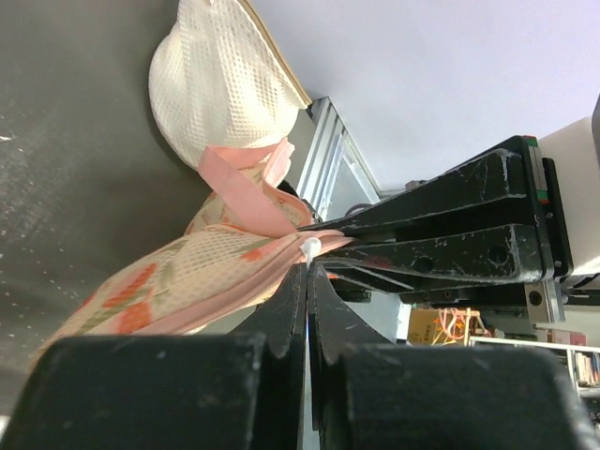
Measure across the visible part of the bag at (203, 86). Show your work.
True size ≈ 13.3 cm
Edge pixels: (154, 117), (274, 43)
Apparent size = sqrt((274 - 154)^2 + (117 - 43)^2) = 141 px
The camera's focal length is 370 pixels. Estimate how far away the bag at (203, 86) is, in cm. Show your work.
Distance from the camera = focal length * true size / apparent size = 370 * 13.3 / 141 = 34.9 cm
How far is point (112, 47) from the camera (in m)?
0.324
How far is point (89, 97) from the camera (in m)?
0.305
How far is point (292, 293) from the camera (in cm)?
10.8
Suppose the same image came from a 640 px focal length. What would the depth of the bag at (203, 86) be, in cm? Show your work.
Distance from the camera = focal length * true size / apparent size = 640 * 13.3 / 141 = 60.4 cm
